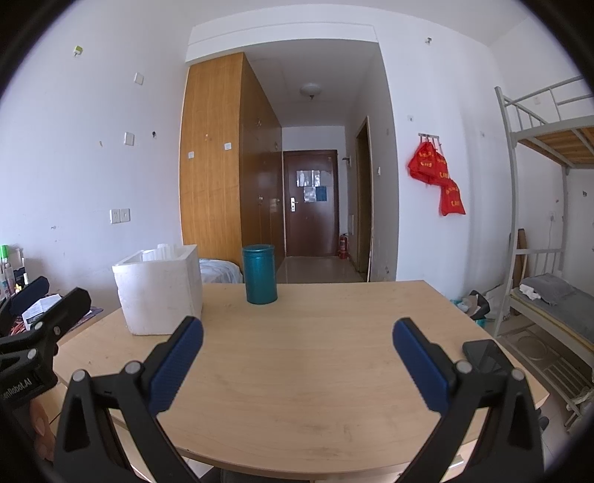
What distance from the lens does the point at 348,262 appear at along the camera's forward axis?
388.6 cm

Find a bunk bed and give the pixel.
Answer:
(549,297)

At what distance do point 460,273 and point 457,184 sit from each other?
782 millimetres

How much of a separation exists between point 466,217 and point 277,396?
6.657 feet

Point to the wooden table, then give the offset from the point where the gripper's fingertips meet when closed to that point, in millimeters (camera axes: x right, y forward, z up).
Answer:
(315,357), offset (30, 228, -140)

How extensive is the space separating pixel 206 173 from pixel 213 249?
66.6 cm

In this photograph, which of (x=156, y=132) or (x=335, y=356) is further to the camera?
(x=156, y=132)

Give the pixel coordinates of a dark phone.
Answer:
(484,357)

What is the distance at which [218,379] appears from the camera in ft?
0.964

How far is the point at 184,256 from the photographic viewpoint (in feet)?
1.362

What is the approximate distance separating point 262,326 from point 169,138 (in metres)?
1.864

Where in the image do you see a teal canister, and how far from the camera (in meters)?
(259, 274), 0.567 meters

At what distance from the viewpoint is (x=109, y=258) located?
3.367ft

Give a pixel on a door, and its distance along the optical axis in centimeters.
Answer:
(312, 203), 418.2 centimeters

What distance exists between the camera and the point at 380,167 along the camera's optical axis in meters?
1.990

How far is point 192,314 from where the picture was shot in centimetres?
41.9

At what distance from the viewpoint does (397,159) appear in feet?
5.013

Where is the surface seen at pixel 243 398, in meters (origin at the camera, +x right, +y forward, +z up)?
(-0.074, 0.259, -0.199)

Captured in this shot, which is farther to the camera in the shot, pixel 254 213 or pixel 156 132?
pixel 254 213

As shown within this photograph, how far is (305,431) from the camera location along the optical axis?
8.00 inches

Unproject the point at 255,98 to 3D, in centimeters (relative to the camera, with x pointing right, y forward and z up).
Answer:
(-46.4, 204.5, 168.8)

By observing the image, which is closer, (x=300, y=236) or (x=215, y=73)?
(x=215, y=73)

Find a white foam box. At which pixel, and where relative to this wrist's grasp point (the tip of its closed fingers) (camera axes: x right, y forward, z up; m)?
[161, 292], offset (-0.270, 0.260, -0.042)
